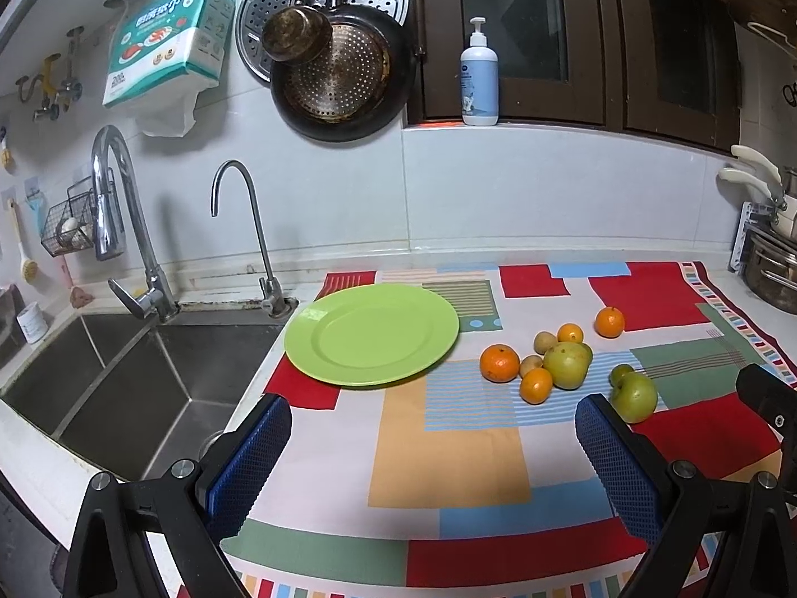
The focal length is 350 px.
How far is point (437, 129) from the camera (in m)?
0.490
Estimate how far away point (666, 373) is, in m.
0.334
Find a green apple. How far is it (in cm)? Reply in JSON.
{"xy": [635, 398], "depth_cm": 26.5}
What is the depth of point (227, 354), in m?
0.530
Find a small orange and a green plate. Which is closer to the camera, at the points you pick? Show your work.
Small orange: at (500, 363), depth ≈ 34.1 cm
Green plate: at (373, 333), depth ≈ 43.5 cm
Comparison: 34.1 < 43.5
Answer: small orange
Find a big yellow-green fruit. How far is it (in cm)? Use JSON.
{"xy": [566, 361], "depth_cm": 31.8}
